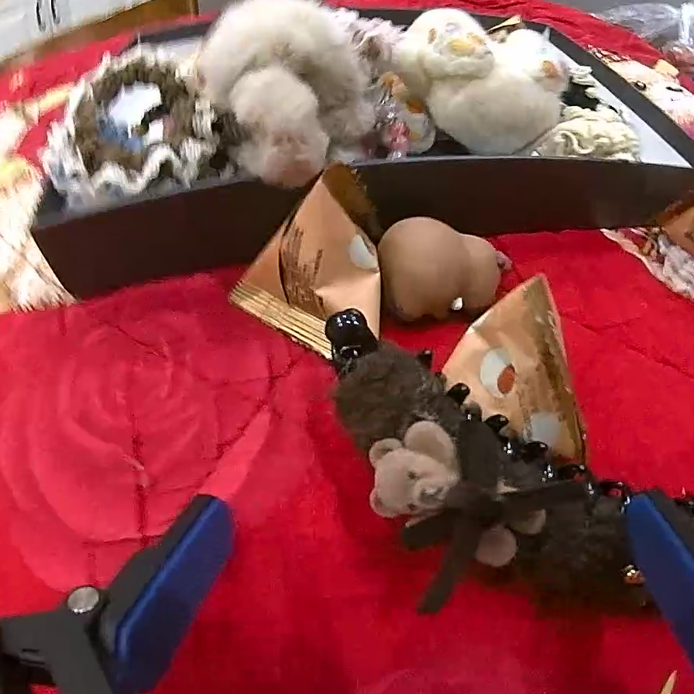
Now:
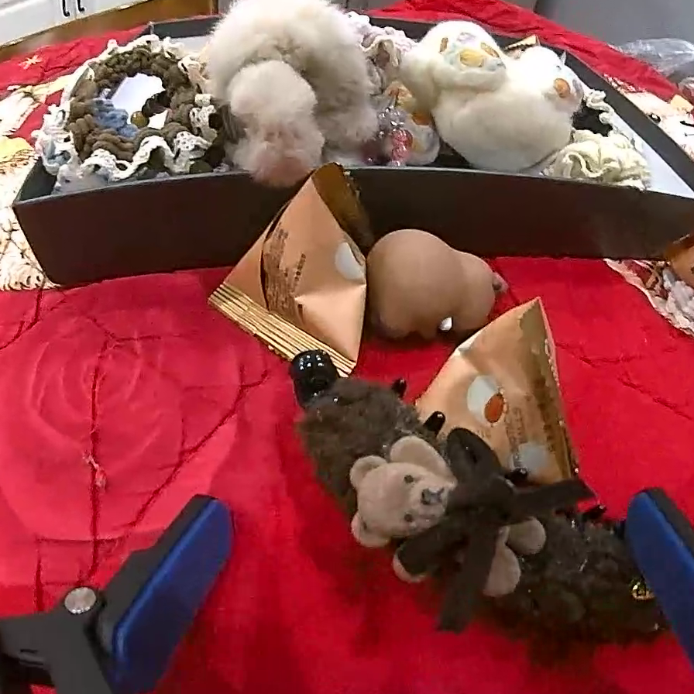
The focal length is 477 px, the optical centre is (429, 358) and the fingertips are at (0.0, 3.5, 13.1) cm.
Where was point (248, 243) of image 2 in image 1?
[263, 242]
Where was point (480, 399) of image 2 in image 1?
[493, 372]
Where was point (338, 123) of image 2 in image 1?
[338, 119]
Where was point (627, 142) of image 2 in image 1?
[615, 116]
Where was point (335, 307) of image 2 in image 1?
[353, 296]
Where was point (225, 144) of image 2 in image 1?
[227, 148]
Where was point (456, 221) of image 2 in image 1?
[458, 205]
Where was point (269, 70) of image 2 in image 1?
[270, 77]
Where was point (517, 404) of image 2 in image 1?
[527, 375]
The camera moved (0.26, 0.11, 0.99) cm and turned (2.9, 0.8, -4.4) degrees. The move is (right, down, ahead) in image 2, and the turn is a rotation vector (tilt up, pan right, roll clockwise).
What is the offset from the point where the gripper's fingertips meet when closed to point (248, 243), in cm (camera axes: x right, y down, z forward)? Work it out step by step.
Same point in image 1: (263, 242)
Lens distortion: too large to triangulate
Depth ≈ 15.0 cm
Right of the camera ≈ -6.1 cm
Down from the camera ≈ -3.9 cm
From the fingertips = (right, down, depth) - fingertips = (-6.1, -3.9, 15.0) - (0.0, 3.5, 13.1) = (-6.1, -7.4, 1.9) cm
If I closed now, would that point be between the fingertips? no
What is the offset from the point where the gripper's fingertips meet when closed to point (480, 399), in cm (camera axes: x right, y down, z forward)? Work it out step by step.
Same point in image 1: (493, 372)
Lens distortion: small
With the camera's turn undone = (493, 372) rotated by (-2.9, -0.8, 4.4) degrees = (484, 401)
Disparity in x = 484 - 480 = 4 px, too small to triangulate
Depth ≈ 11.5 cm
Right of the camera = (x - centre x) · depth / focal length = (480 - 429) · 11.5 / 477 = 1.2 cm
Down from the camera = (y - centre y) · depth / focal length = (399 - 358) · 11.5 / 477 = 1.0 cm
From the fingertips = (right, down, depth) - fingertips = (1.2, 1.0, 11.5) - (0.0, 3.5, 13.1) = (1.2, -2.5, -1.6) cm
If I closed now, would that point be between the fingertips? no
